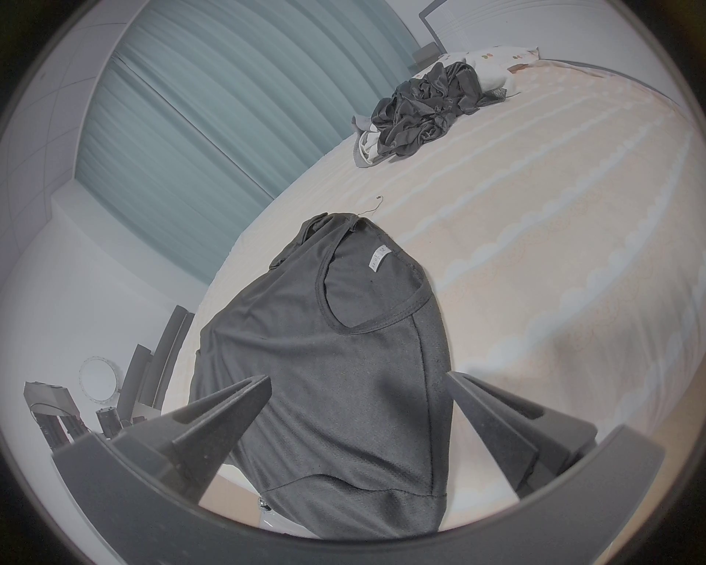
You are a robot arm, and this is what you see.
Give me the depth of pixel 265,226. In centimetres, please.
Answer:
80.9 centimetres.
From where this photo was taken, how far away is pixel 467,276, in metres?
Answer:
0.142 metres.
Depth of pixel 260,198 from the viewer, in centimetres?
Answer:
155.7 centimetres.
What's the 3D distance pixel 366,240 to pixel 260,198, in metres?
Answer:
1.721 metres.
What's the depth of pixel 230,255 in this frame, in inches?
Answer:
47.3 inches.
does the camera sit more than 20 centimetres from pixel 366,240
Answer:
Yes.
